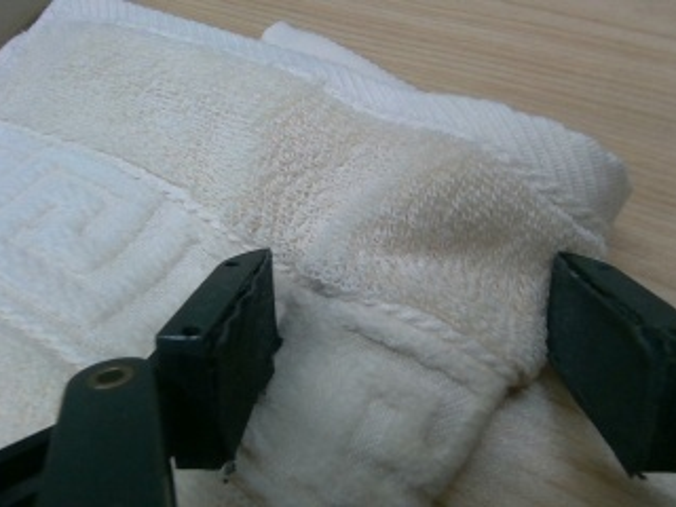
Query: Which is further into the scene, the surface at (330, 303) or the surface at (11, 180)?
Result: The surface at (11, 180) is the farther one.
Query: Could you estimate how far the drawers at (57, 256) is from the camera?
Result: The camera can't see the drawers from here.
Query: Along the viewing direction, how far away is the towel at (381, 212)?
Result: Approximately 9.7 cm.
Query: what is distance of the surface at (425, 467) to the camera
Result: Close to 8.6 cm.
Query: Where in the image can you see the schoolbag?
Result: I don't see any schoolbag in this image.
